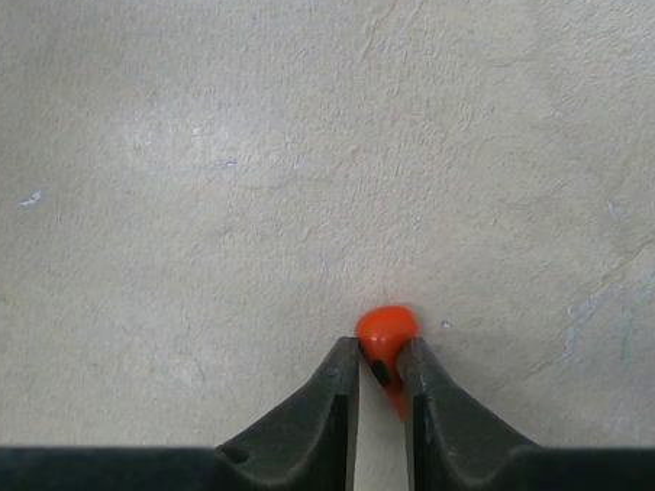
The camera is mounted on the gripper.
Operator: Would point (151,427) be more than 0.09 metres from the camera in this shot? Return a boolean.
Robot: True
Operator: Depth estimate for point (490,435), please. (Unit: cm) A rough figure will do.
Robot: Close to 8 centimetres.
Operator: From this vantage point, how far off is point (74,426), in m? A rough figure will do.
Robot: It's 0.17 metres away.
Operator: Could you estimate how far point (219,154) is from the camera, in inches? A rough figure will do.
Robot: Roughly 6 inches.
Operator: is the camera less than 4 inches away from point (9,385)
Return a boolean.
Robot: False
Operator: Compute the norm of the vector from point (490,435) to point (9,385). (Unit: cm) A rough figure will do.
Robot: approx 15 centimetres
